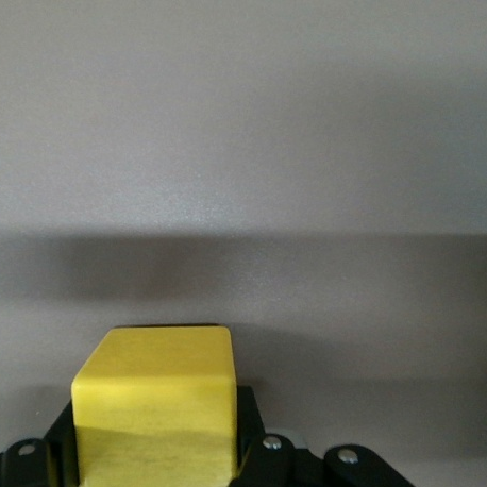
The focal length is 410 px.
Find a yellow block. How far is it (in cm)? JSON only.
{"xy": [153, 392], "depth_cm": 12.1}
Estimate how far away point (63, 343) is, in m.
0.176
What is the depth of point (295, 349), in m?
0.180
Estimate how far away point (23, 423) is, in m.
0.175
